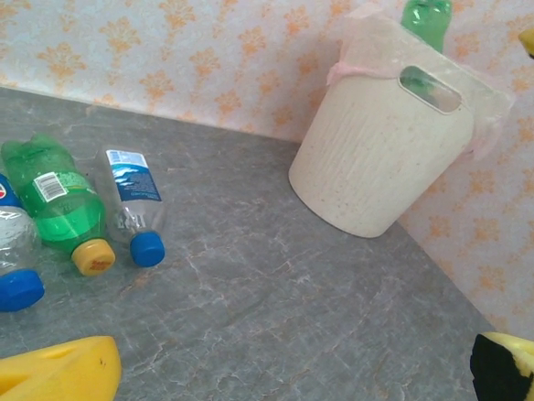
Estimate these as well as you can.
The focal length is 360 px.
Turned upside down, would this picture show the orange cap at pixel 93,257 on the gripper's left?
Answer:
no
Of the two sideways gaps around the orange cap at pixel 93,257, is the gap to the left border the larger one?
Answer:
no
